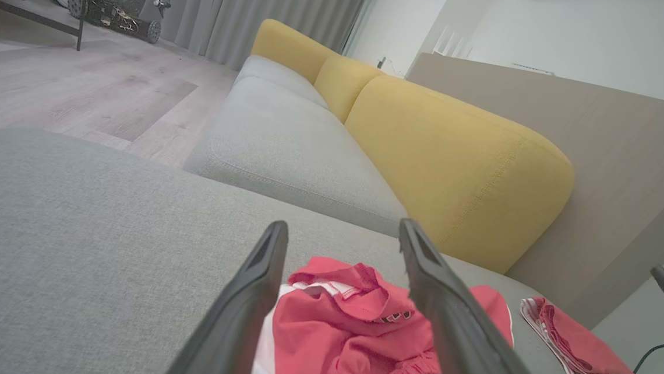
What distance is point <229, 5> from the camera at? No need to be exact.
=> about 3132 mm
Need depth of point <151, 105> from the camera. No need to be exact.
=> about 1467 mm
How far off is point <212, 35> from whoever took this picture? No need to be exact.
=> about 3215 mm
